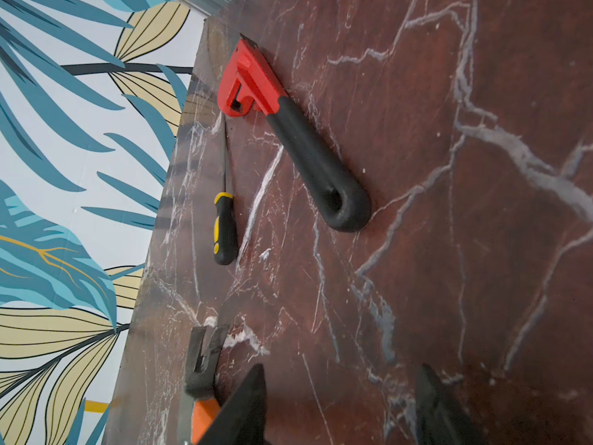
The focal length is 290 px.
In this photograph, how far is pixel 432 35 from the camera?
0.121 m

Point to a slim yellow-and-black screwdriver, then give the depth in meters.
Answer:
(225, 229), 0.251 meters

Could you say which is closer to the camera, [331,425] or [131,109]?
[331,425]

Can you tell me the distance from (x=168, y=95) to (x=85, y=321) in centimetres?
38.1

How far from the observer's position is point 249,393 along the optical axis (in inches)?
3.44

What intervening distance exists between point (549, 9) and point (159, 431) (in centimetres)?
43.0

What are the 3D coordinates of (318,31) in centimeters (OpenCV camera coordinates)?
(1.6, -12.3, 19.7)

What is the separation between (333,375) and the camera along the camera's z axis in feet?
0.469

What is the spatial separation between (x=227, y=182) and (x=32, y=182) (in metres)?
0.357

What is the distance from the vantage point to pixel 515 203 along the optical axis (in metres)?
0.086

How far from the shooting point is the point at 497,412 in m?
0.084

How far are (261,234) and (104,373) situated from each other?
544 millimetres

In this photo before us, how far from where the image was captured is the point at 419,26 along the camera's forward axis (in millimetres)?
128

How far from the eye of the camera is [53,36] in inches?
17.26

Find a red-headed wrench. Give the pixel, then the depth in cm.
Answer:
(302, 153), 16.4 cm

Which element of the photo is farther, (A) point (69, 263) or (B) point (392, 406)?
(A) point (69, 263)

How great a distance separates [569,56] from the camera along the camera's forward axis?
0.256ft

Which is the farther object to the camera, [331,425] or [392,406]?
[331,425]

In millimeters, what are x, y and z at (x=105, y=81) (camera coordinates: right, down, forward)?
(-280, -197, 476)
